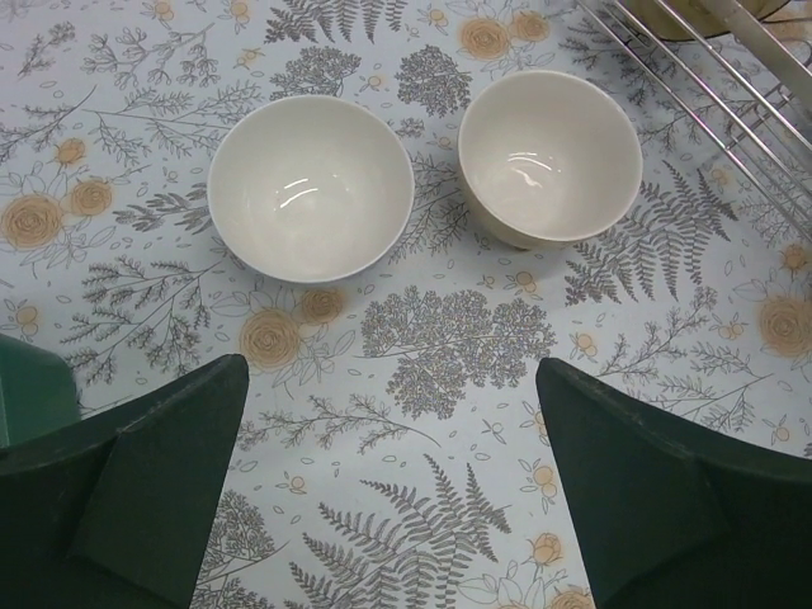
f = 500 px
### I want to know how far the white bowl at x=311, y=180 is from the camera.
327 mm

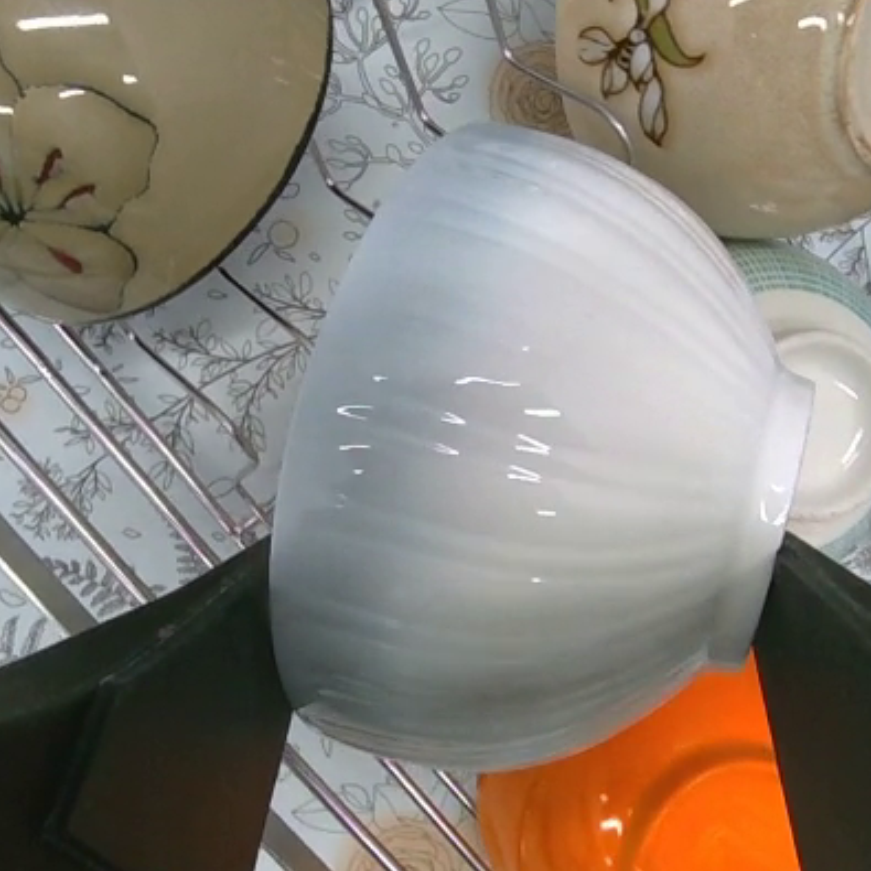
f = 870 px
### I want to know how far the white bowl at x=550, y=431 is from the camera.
112 mm

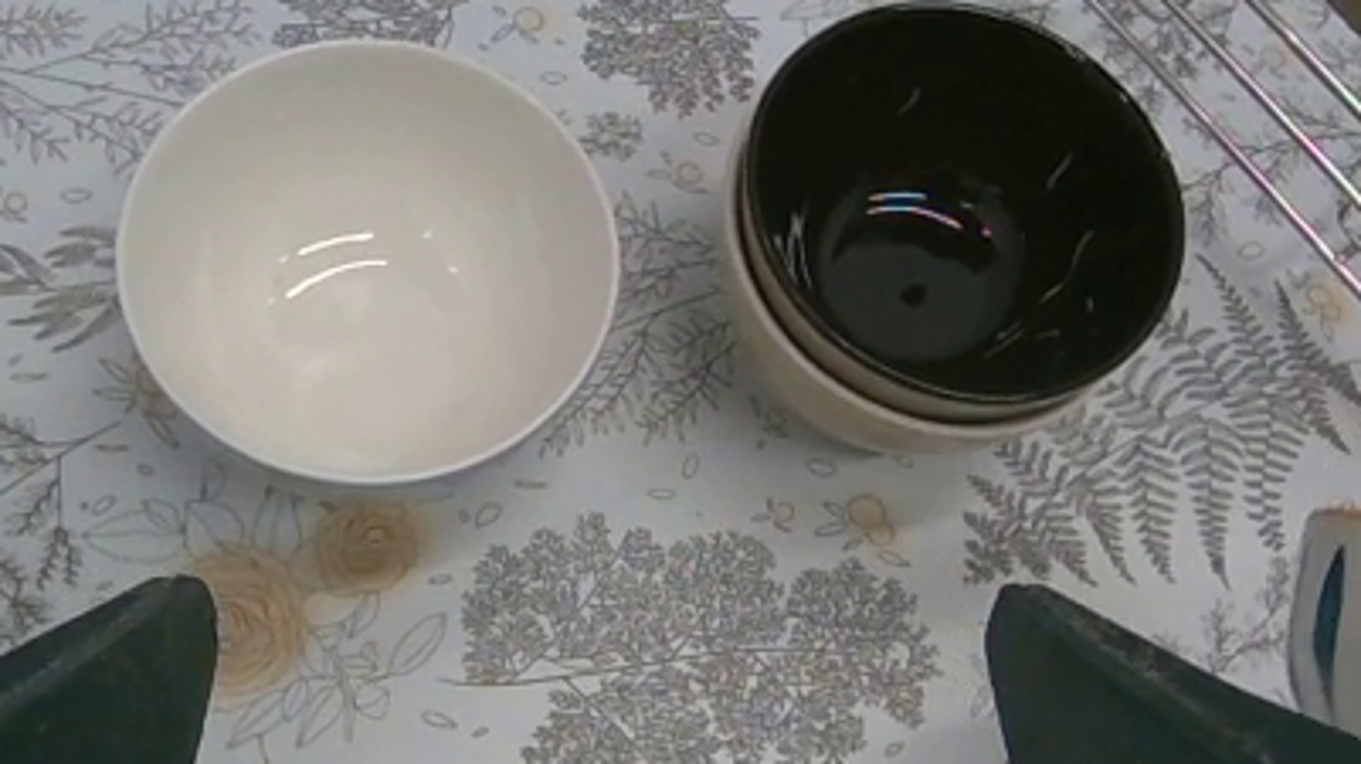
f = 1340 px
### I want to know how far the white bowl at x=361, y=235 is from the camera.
358 mm

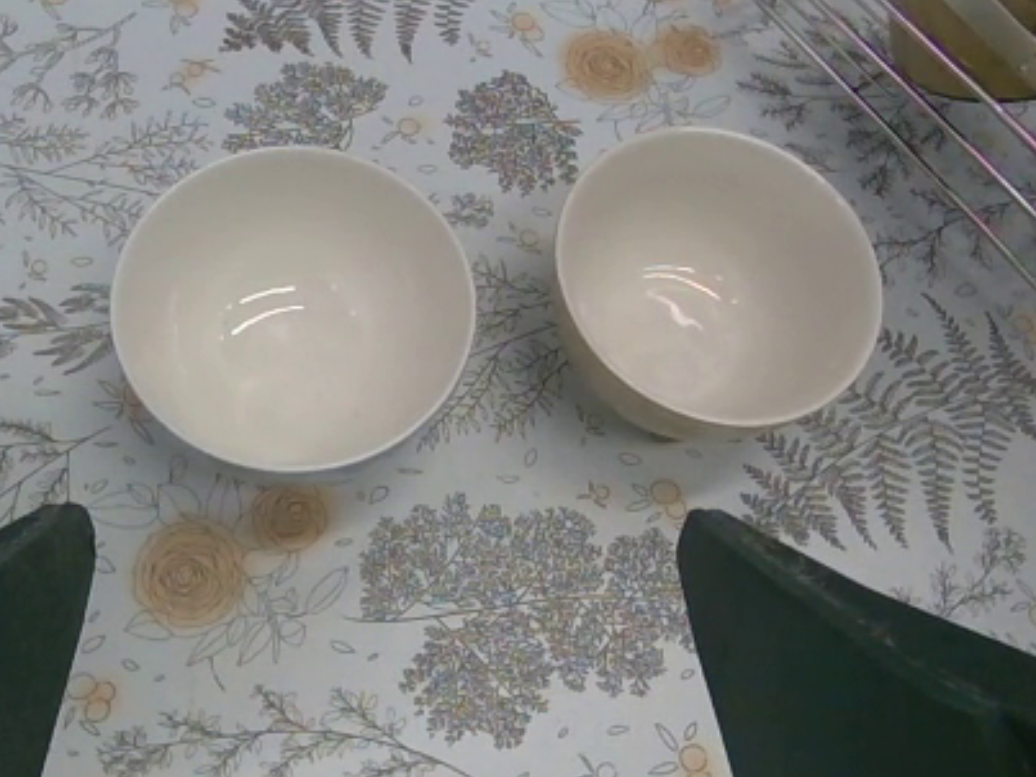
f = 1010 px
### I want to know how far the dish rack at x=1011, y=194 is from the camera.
440 mm

